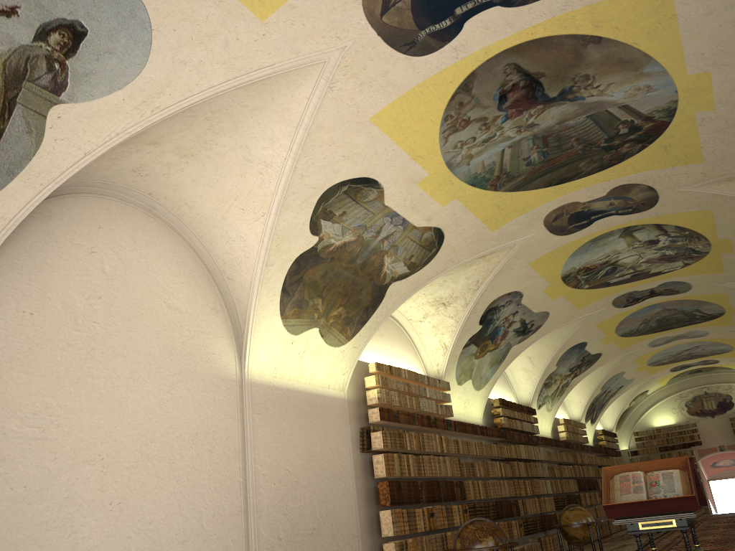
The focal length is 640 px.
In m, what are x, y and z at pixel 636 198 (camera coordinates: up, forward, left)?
(1.94, 13.71, -5.79)

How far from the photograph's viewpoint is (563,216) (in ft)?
46.5

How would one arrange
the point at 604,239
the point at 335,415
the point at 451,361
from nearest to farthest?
the point at 335,415
the point at 604,239
the point at 451,361

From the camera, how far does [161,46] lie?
7.21 metres

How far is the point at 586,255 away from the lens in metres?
16.5

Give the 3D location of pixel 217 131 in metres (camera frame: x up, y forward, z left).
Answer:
(2.19, 8.92, 2.11)

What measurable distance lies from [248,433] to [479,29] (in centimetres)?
704

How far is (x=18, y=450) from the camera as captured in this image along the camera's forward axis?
283 inches

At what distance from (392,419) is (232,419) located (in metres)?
4.34

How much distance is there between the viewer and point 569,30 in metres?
8.56

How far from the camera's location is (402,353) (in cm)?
1647

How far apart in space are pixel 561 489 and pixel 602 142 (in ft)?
52.7

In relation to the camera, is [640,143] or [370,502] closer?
[640,143]

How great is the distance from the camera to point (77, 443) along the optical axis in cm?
784

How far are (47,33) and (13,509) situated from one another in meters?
5.09

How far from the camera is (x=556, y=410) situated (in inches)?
1046

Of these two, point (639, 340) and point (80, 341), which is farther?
point (639, 340)

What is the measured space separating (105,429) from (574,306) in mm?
15368

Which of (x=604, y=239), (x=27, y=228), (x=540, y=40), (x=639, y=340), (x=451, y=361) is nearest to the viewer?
(x=27, y=228)

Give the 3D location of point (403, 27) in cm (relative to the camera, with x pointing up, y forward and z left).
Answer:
(335, 817, -47)

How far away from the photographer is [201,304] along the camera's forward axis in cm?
1043

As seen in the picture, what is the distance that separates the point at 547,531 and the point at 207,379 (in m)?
16.9
